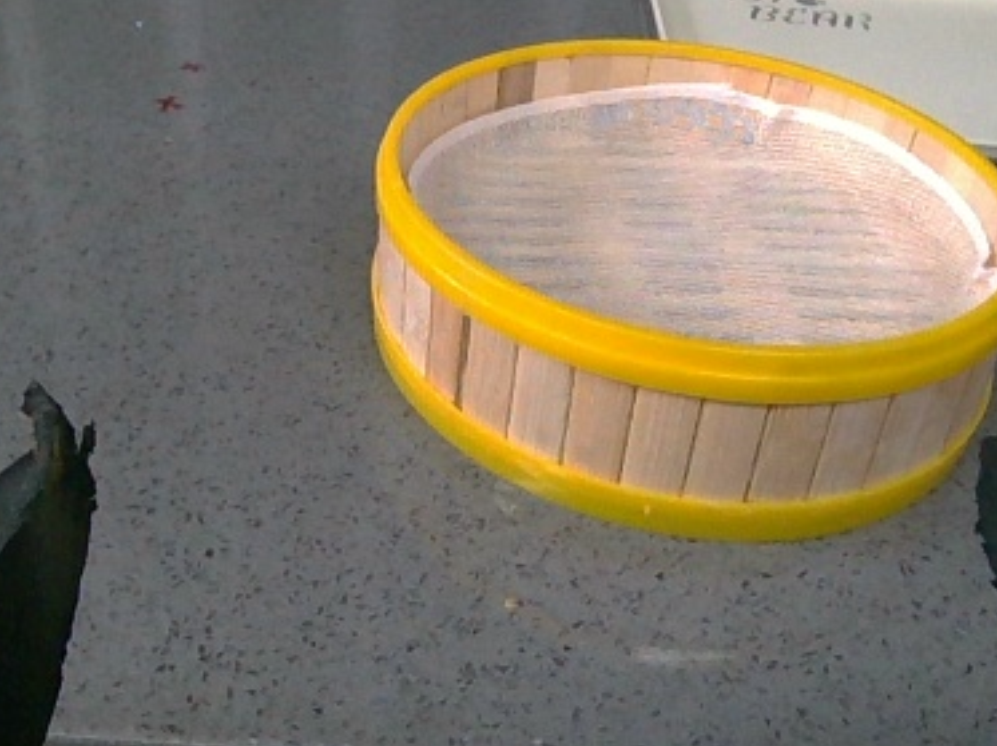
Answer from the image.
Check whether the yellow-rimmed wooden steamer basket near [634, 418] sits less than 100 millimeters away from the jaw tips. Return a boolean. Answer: False
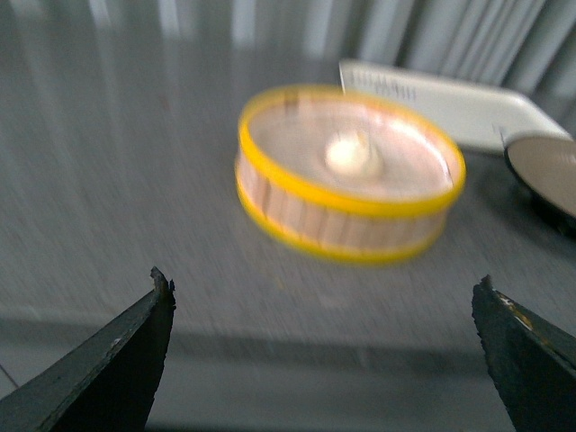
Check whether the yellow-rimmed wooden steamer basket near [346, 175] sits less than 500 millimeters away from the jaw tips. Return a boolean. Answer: True
